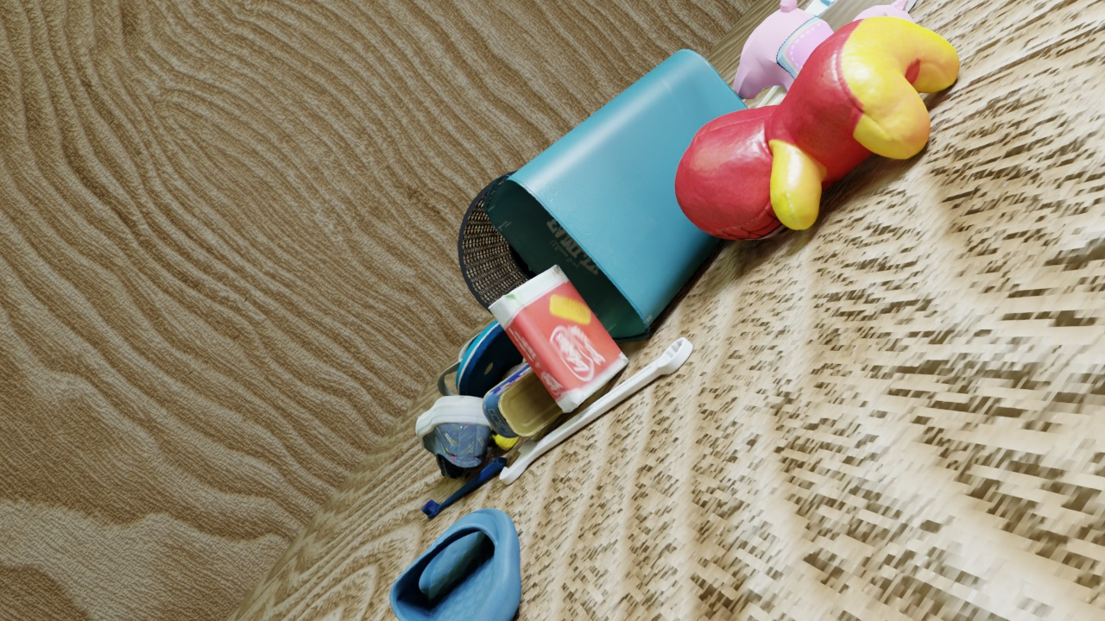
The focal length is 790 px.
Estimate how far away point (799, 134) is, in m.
0.529
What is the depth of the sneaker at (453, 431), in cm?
92.0
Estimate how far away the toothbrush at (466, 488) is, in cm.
88.0
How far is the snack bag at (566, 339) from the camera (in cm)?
69.4
